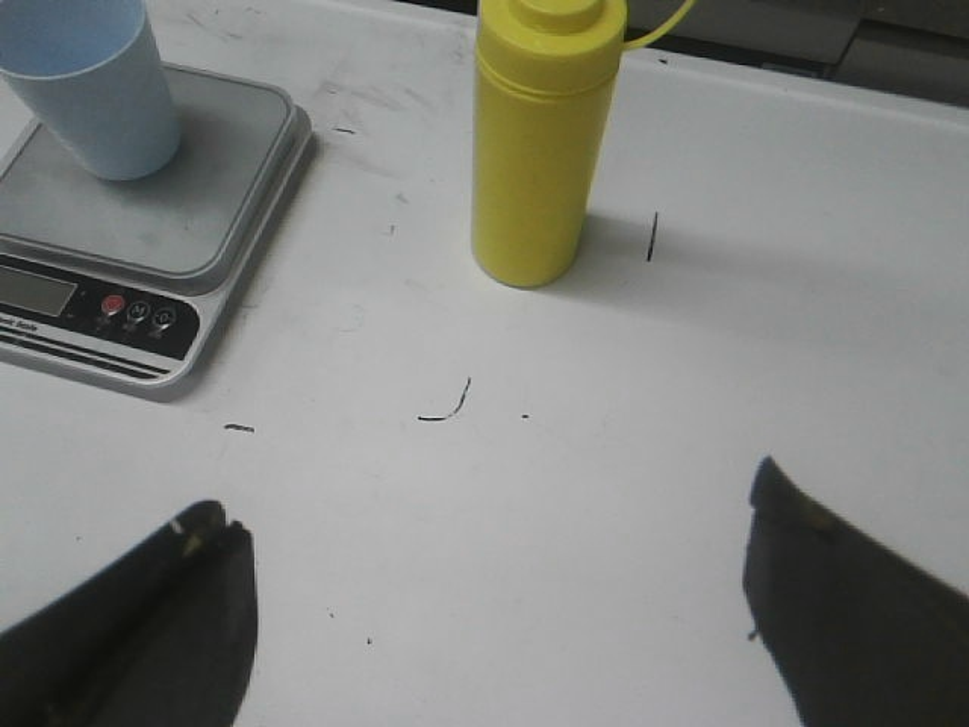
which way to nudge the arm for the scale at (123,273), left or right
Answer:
Hmm, left.
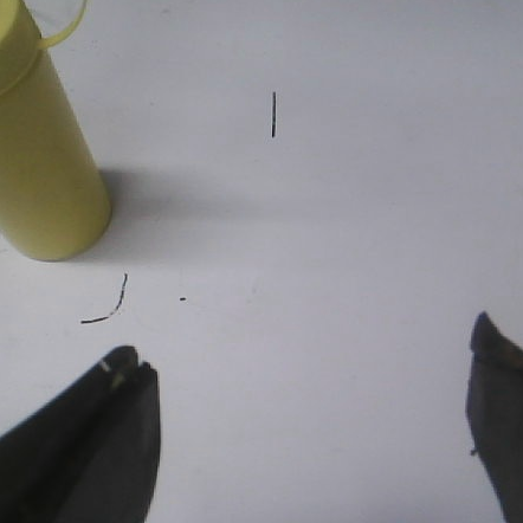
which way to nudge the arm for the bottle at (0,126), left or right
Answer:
Hmm, left.
